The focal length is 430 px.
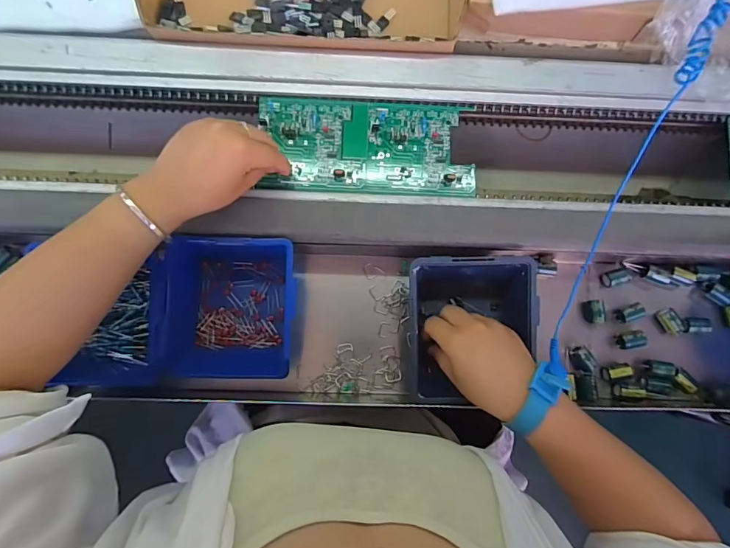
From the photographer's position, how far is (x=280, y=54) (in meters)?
0.434

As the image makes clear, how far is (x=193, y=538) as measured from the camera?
24.4 cm

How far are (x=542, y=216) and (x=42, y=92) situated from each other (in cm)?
52.6

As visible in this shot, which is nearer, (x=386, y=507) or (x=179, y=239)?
(x=386, y=507)

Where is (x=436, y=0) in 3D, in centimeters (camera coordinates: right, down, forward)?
(7.6, -29.1, 46.0)

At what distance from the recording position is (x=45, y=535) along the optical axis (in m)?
0.238

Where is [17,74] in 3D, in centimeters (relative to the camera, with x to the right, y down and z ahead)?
(-34.7, -20.0, 43.3)

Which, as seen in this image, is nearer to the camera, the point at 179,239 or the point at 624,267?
the point at 179,239

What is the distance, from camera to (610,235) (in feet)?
1.425

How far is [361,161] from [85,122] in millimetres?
371

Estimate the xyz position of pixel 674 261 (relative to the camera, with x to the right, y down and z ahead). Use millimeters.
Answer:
(333, -14, 466)

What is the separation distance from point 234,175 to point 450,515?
0.302 meters

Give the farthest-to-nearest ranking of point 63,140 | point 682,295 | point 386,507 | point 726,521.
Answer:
point 726,521 > point 63,140 > point 682,295 > point 386,507

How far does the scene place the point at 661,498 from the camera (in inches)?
13.99

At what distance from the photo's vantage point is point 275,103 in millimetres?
441

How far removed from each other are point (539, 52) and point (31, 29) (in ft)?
1.727

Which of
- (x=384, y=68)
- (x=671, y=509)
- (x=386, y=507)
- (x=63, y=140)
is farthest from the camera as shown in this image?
(x=63, y=140)

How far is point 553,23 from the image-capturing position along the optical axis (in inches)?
17.88

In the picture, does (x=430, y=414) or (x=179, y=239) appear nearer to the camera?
(x=179, y=239)

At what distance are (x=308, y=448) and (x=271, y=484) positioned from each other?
46mm

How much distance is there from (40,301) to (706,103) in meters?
0.645

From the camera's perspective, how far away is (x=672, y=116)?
46.9 centimetres

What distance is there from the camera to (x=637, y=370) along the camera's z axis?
1.546 ft
